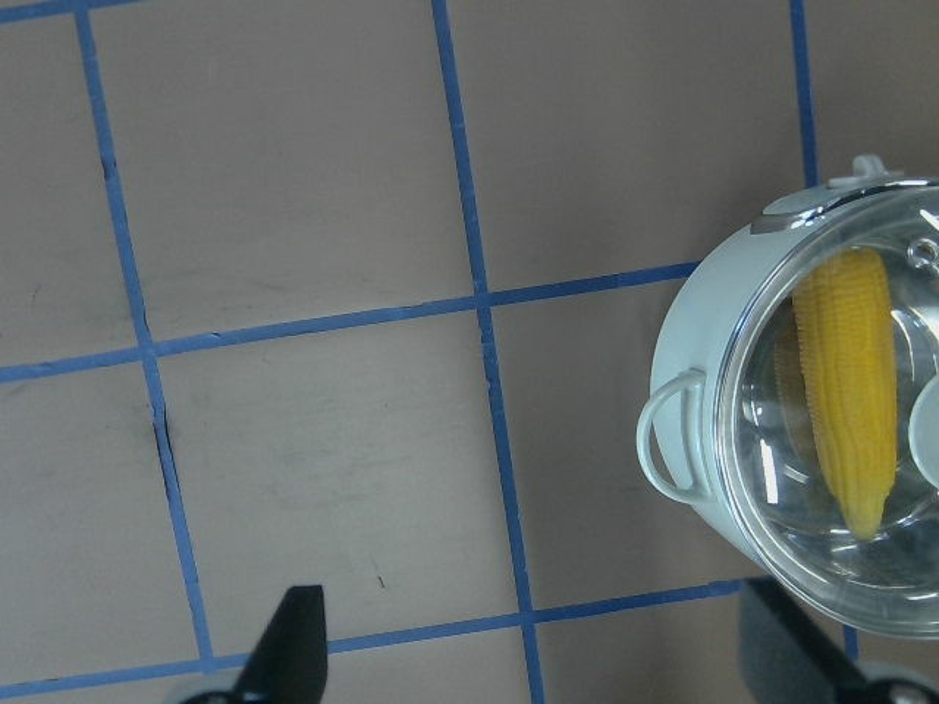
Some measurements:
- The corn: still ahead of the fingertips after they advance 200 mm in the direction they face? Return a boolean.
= True
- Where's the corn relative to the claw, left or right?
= right
